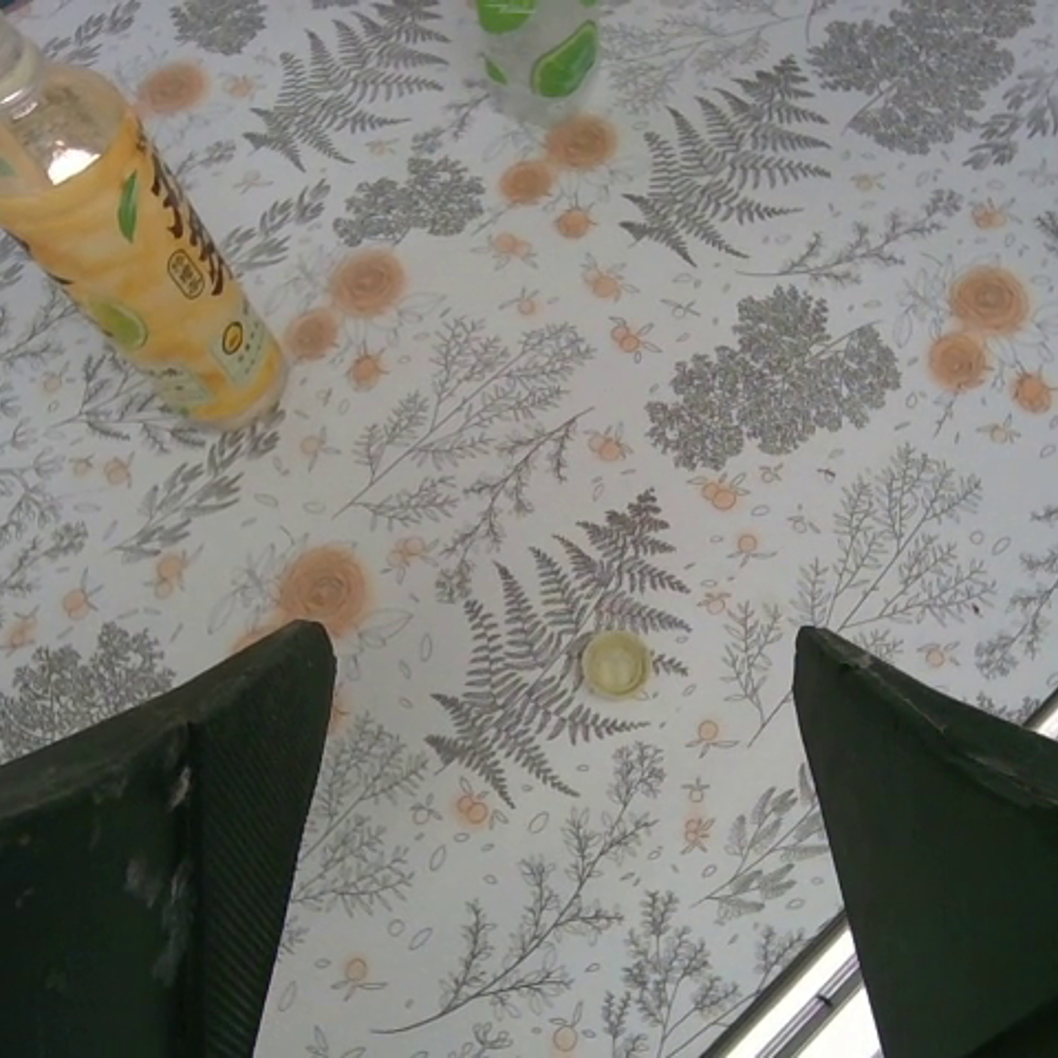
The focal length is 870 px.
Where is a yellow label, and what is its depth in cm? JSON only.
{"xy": [115, 232], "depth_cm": 30.3}
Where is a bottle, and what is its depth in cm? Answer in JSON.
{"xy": [54, 153], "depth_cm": 27.6}
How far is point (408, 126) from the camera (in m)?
0.50
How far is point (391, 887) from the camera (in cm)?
36.5
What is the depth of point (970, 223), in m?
0.46
